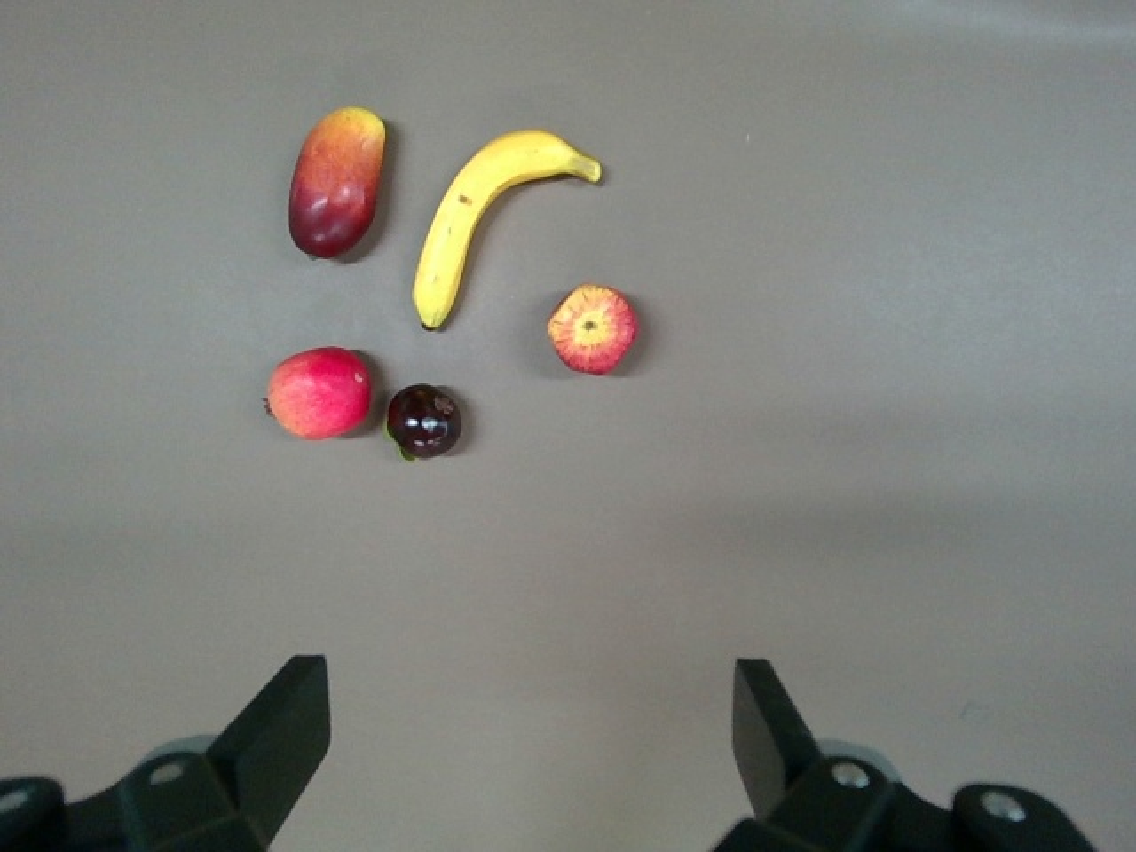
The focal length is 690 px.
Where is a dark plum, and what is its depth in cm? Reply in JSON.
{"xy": [423, 418], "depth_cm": 54.9}
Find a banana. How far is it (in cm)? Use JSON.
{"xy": [522, 155], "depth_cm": 54.0}
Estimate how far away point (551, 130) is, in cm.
56.8
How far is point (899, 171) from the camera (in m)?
0.556
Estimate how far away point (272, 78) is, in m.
0.574
